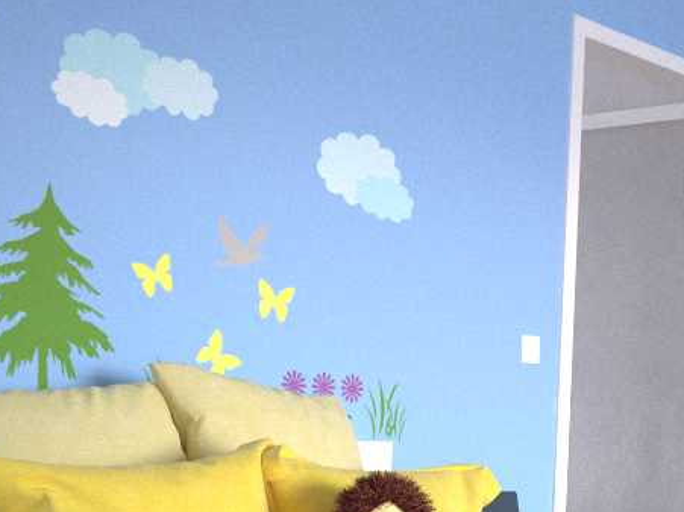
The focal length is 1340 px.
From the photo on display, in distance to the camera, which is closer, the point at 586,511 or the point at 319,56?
the point at 319,56

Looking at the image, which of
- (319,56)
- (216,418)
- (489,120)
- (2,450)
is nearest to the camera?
(2,450)

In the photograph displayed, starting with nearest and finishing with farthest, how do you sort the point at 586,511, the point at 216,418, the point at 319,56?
the point at 216,418 → the point at 319,56 → the point at 586,511

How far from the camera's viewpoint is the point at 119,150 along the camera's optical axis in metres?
3.04

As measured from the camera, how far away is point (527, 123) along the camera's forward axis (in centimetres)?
397

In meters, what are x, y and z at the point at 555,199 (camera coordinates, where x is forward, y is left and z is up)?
(4.05, -0.65, 0.17)

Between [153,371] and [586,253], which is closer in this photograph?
[153,371]

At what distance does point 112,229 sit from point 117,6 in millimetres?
488

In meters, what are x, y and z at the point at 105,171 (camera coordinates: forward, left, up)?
(3.01, 0.51, 0.18)

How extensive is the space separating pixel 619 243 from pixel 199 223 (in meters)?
2.33

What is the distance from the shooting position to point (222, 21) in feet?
10.7

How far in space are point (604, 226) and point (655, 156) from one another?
333mm

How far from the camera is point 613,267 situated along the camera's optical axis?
506cm

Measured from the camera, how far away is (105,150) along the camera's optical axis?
3015 millimetres

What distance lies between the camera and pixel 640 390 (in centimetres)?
490

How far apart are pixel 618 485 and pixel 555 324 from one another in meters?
1.17

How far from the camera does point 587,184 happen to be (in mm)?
5183

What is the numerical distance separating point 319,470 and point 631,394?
102 inches

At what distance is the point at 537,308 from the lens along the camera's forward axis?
156 inches

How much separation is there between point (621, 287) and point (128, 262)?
8.21ft

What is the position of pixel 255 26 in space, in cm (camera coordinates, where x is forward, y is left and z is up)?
(331, 20, 55)

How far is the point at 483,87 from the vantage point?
12.6 ft

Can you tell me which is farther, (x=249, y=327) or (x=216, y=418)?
(x=249, y=327)
